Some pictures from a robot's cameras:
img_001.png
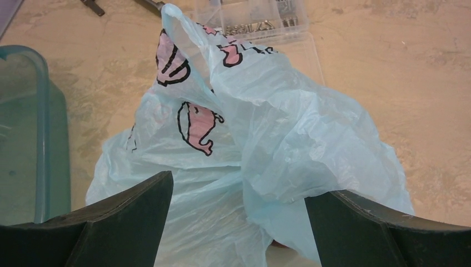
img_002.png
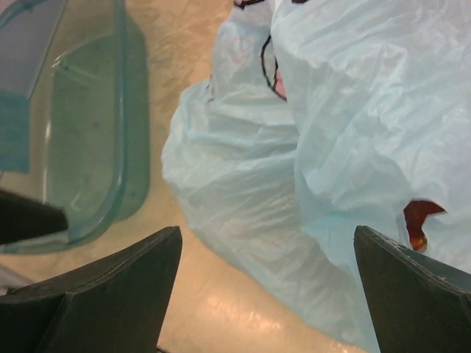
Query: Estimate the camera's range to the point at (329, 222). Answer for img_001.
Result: Around 10.6 centimeters.
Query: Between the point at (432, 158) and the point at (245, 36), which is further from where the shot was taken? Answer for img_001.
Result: The point at (245, 36).
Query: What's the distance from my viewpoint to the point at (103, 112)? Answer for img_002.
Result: Around 50.5 centimeters.
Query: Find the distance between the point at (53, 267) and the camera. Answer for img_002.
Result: Around 48.6 centimeters.
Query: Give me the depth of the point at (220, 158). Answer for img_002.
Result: Around 25.9 centimeters.
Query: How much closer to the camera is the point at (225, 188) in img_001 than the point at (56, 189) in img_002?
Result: 30.4 centimeters.
